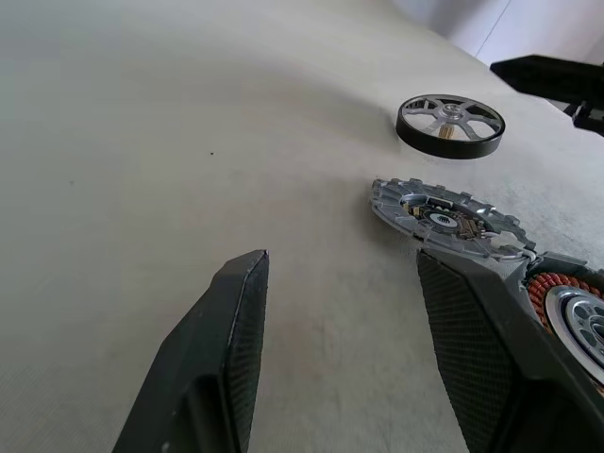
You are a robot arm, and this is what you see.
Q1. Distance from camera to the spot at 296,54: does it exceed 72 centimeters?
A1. No

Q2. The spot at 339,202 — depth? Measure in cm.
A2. It's about 19.2 centimeters away.

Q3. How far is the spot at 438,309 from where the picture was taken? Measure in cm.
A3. Depth: 9.6 centimeters.

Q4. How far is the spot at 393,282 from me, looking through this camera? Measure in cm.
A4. The depth is 16.2 centimeters.

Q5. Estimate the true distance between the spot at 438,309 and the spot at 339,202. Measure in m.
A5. Somewhere around 0.104 meters.

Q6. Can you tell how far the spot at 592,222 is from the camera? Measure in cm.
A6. The spot at 592,222 sits about 26.5 centimeters away.

